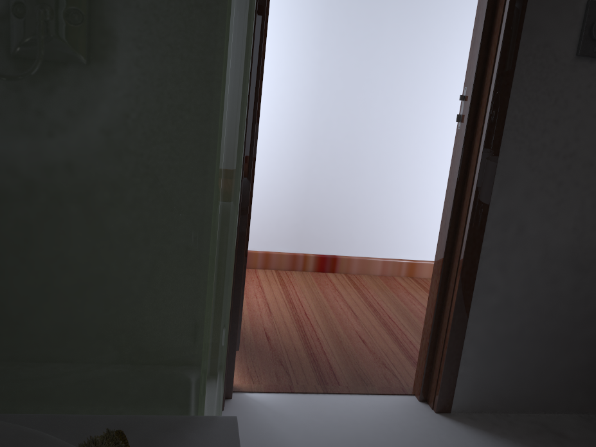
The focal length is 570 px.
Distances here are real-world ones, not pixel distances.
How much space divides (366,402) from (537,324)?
2.16ft

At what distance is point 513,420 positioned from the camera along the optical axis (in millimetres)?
2035

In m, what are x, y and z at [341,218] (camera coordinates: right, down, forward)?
(0.26, -0.03, 3.47)

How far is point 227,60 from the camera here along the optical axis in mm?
920

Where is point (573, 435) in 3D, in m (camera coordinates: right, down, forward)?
(0.95, 0.73, 1.98)

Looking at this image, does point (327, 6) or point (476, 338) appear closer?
point (476, 338)

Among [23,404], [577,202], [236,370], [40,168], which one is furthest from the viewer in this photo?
[236,370]

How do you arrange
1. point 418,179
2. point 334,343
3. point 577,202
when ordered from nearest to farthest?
point 577,202
point 334,343
point 418,179

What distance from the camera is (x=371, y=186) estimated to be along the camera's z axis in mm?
3455

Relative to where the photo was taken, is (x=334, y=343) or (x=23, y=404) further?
(x=334, y=343)

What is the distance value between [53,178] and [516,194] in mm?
1470

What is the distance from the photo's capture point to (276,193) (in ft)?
11.1

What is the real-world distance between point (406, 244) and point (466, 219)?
5.56ft

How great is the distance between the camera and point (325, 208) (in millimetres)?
3438

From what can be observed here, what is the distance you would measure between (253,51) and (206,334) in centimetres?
93

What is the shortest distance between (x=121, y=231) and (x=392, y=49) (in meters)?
2.67

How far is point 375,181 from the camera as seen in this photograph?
3450 millimetres

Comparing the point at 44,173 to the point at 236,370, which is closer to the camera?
the point at 44,173

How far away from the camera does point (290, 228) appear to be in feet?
11.3

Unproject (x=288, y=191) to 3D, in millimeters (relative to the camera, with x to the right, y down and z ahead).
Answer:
(-54, -186, 3379)

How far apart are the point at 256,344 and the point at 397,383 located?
0.60 m

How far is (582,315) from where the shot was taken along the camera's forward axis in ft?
6.66

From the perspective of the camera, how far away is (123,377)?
102 centimetres
